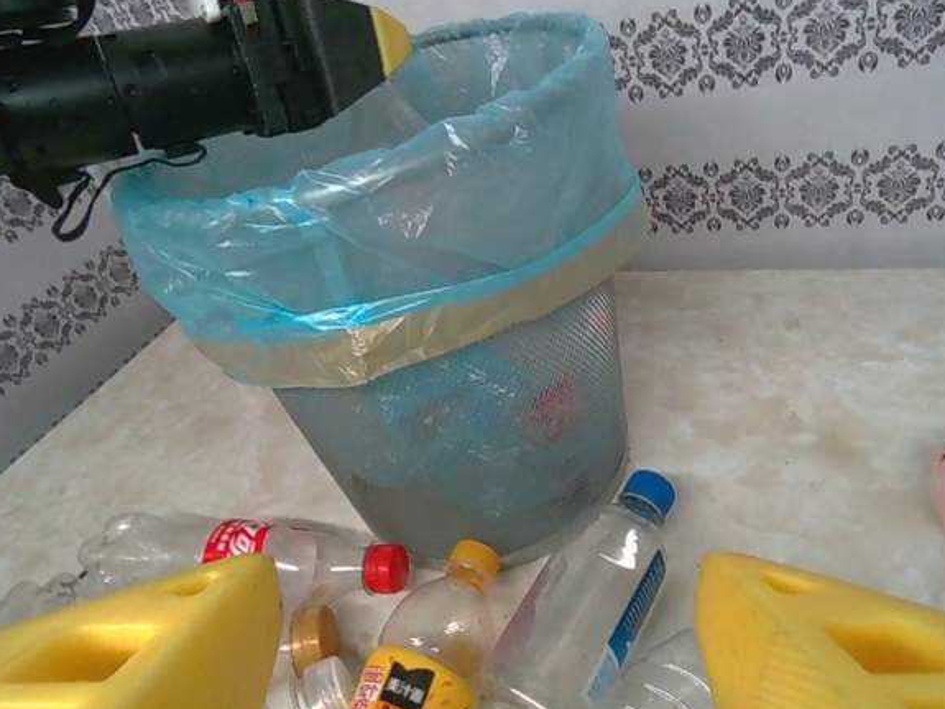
1. If the arm must approach the blue-capped bottle at (566, 645) from the side without crossing over the orange juice bottle at (419, 680) in the image, should it come from the left or right?
right
2. Of the orange juice bottle at (419, 680) and the blue-capped bottle at (566, 645), how many sit further left in the photo than the blue-capped bottle at (566, 645): one or none?
one
